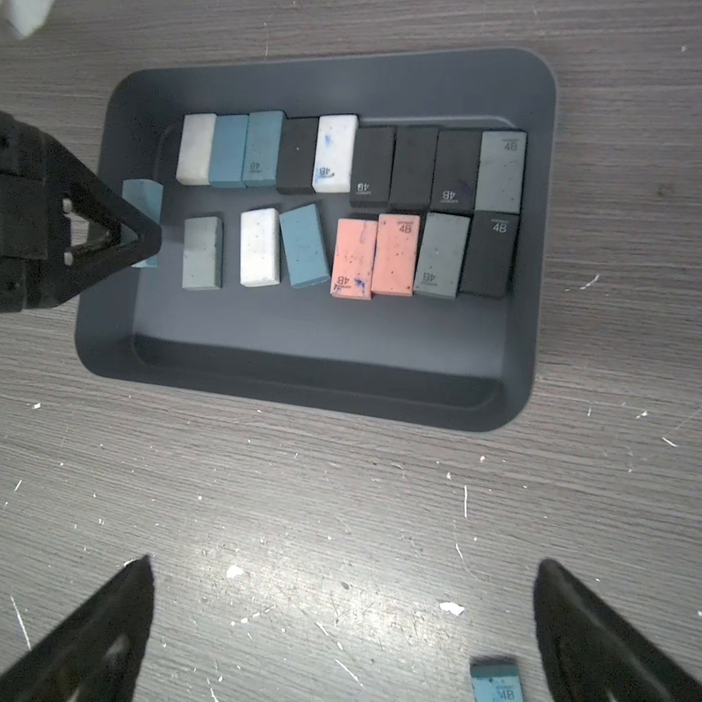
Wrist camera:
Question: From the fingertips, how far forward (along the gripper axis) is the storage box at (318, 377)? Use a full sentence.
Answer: Along where the gripper points, the separation between its tips and the storage box at (318, 377) is 0.158 metres.

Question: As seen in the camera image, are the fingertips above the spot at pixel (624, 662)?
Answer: Yes.

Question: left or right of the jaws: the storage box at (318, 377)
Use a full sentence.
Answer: To line up with the storage box at (318, 377), the gripper must shift left.

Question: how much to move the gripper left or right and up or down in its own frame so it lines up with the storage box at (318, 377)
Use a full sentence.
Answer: The sideways and vertical offset from the gripper's axis to the storage box at (318, 377) is 0.024 metres to the left and 0.038 metres down.

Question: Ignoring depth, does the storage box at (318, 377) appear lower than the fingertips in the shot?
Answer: No.

